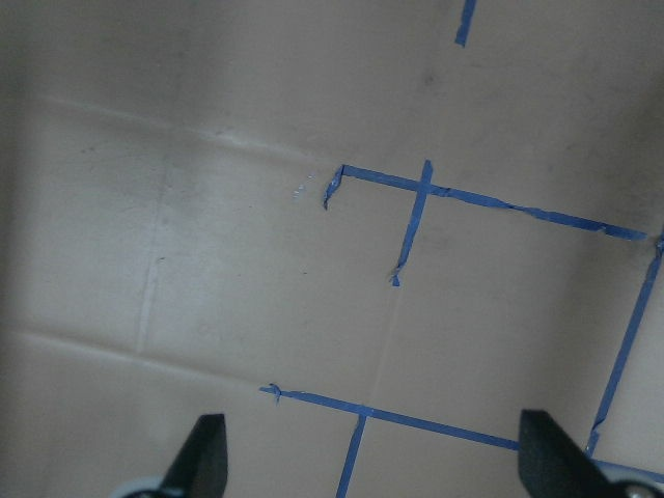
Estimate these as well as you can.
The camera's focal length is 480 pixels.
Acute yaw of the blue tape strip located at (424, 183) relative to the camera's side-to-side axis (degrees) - 75 deg
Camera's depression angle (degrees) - 80 deg
